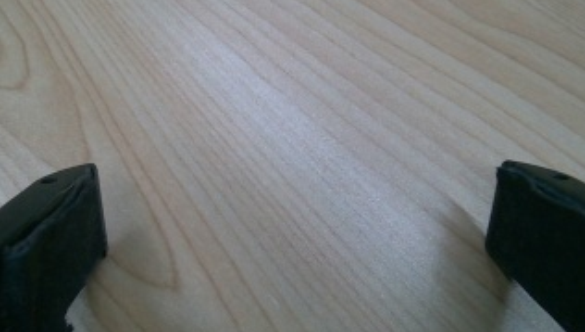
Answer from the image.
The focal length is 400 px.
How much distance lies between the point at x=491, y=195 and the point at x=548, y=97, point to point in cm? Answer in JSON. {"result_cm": 4.1}
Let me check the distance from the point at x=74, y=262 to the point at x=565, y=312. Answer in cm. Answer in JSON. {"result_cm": 8.9}
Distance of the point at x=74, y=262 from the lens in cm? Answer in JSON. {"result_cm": 7.1}
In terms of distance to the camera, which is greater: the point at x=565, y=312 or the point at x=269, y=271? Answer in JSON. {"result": "point at x=269, y=271"}
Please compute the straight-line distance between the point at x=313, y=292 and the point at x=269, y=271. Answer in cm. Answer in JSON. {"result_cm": 1.1}
